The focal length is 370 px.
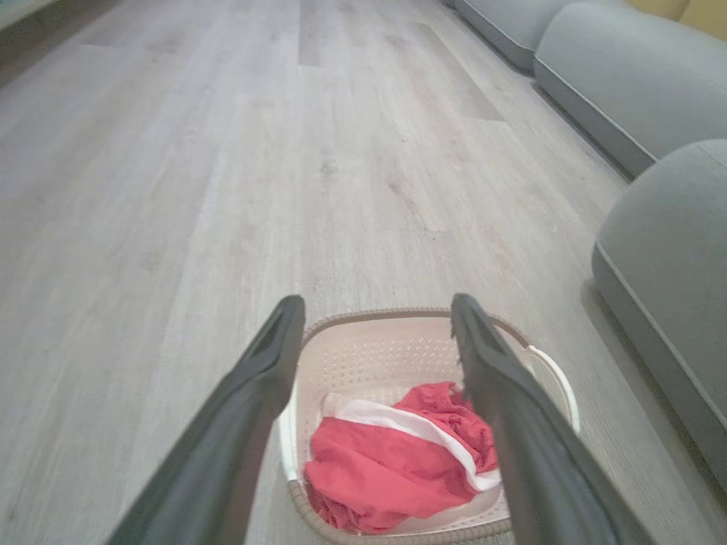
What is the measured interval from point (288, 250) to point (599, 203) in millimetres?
863

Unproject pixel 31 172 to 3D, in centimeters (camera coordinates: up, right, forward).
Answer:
(21.2, -70.5, 79.5)

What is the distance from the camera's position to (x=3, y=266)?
2.076ft

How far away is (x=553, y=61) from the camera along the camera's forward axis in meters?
1.417

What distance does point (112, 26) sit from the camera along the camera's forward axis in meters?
1.416

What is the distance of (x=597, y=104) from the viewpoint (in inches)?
46.42

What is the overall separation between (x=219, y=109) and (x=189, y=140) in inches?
7.52

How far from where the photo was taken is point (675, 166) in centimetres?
52.2

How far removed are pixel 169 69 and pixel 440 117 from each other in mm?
914

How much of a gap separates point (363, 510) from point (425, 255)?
1.598 ft

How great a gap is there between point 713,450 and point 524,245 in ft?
1.605

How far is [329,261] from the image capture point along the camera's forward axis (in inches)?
28.45

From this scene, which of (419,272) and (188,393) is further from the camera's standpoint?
(419,272)

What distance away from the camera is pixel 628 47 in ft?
3.504

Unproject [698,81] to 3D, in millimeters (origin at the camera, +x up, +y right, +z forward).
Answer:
(500, 873, 860)

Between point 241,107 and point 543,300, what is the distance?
983 mm

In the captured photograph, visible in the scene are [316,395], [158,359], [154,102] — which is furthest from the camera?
[154,102]

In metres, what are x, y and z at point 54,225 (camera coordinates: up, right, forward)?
(0.087, -0.577, 0.705)

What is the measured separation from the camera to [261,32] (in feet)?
5.222

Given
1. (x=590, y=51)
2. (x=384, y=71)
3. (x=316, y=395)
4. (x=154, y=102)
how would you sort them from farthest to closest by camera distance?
(x=384, y=71) > (x=590, y=51) > (x=154, y=102) > (x=316, y=395)

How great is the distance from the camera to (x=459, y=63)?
1688 millimetres

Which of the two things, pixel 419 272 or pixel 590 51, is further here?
pixel 590 51

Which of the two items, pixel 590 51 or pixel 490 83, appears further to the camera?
pixel 490 83
